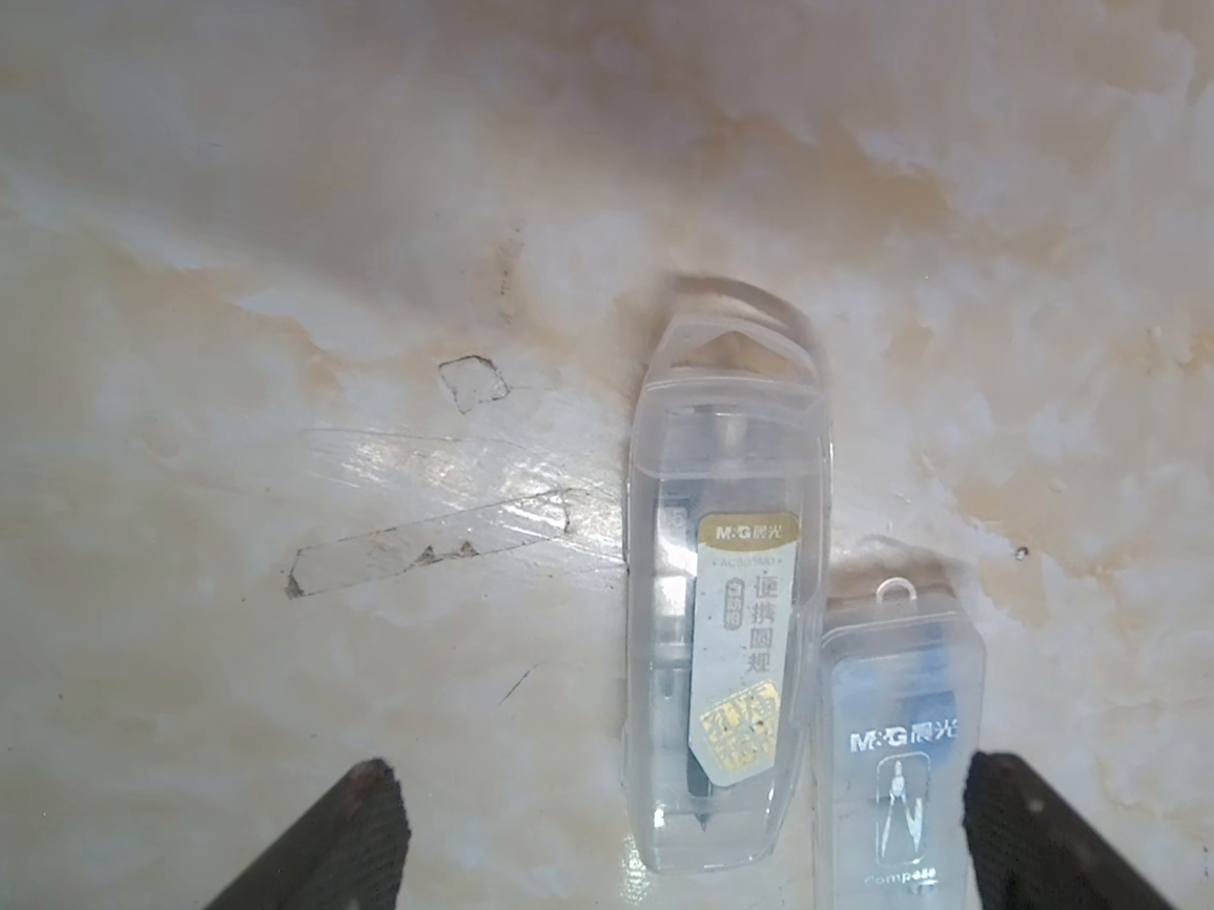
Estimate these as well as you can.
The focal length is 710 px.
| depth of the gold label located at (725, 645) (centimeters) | 16 |
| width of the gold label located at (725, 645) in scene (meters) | 0.02 |
